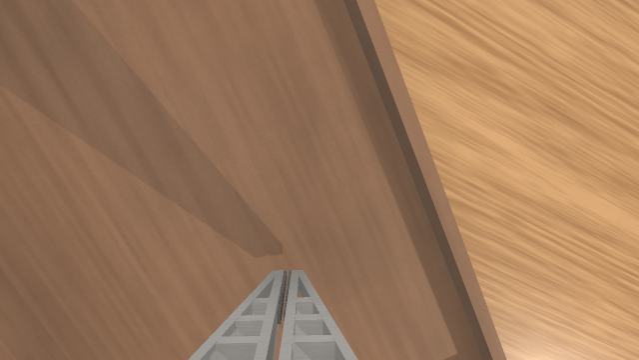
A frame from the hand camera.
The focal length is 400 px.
i need the depth for the tray at (219, 181)
~14.4 centimetres
Estimate the camera's range to the surface at (389, 351).
~16.7 centimetres
What's the spatial distance between the surface at (323, 147) and the tray at (219, 181)?
~4.0 centimetres
How far is the surface at (573, 128) from the surface at (391, 194)?
~7.5 centimetres
Can you tell if the surface at (456, 57) is closer to the camera than the surface at (511, 305)? Write 1 for yes and 0 for no.
1
Taking the surface at (391, 194) as the reference, how far behind it is the surface at (555, 329) in depth?
~2.5 centimetres
